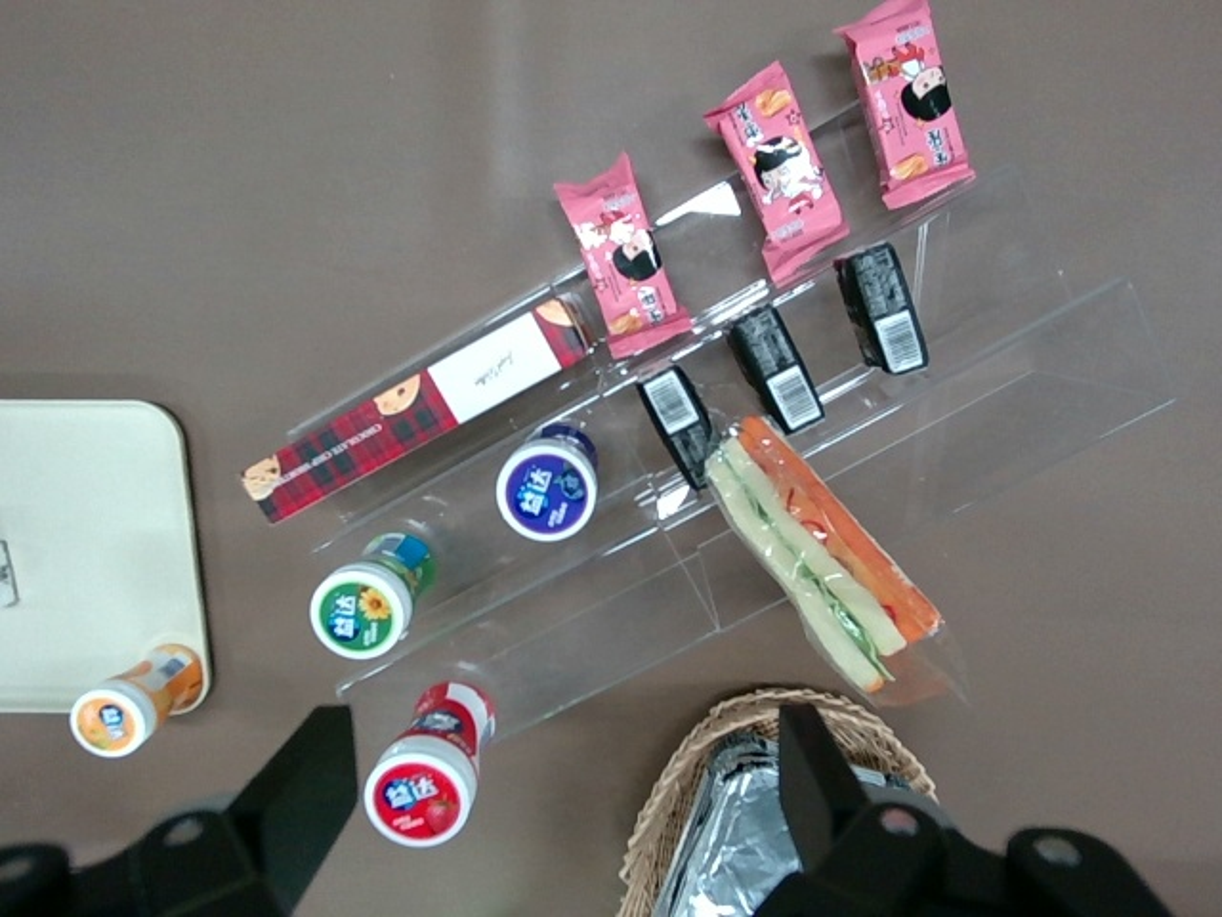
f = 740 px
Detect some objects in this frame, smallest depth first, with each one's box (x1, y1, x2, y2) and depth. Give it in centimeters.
- wrapped sandwich: [706, 416, 949, 703]; 34.3 cm
- white plastic container: [365, 682, 495, 848]; 37.1 cm
- white plastic container: [496, 424, 598, 543]; 40.6 cm
- small black box: [836, 243, 928, 374]; 40.7 cm
- small black box: [729, 306, 825, 434]; 41.4 cm
- small black box: [638, 367, 718, 489]; 42.0 cm
- white plastic container: [309, 533, 435, 659]; 42.4 cm
- red plaid cookie box: [241, 298, 590, 523]; 44.8 cm
- pink snack packet: [836, 0, 974, 208]; 45.5 cm
- pink snack packet: [705, 63, 850, 285]; 46.3 cm
- pink snack packet: [554, 153, 693, 359]; 48.3 cm
- white plastic container: [69, 644, 206, 758]; 53.4 cm
- clear acrylic display stand: [317, 107, 1170, 760]; 55.2 cm
- wicker basket: [619, 688, 936, 917]; 56.6 cm
- silver foil packet: [653, 734, 911, 917]; 57.4 cm

